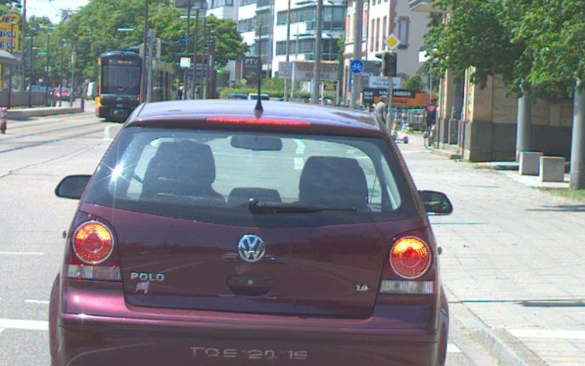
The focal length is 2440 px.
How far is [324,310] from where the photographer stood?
31.1ft

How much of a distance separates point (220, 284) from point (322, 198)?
0.70 m

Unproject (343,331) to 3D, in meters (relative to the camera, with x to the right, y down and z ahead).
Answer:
(0.20, 0.57, 9.49)

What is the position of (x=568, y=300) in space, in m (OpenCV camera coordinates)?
(2.12, 0.90, 18.73)

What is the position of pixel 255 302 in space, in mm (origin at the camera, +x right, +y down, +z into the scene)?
(-143, 462, 9539)

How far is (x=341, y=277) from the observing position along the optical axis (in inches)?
373

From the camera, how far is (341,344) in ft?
31.0

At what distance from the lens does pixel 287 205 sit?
9.92 m

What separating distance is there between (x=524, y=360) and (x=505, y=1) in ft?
139

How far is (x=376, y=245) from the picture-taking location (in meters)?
9.57

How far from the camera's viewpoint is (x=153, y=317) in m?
9.54

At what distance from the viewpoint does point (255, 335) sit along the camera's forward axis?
9427 millimetres

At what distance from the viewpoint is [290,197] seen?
9.86 m

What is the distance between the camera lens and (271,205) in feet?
32.5
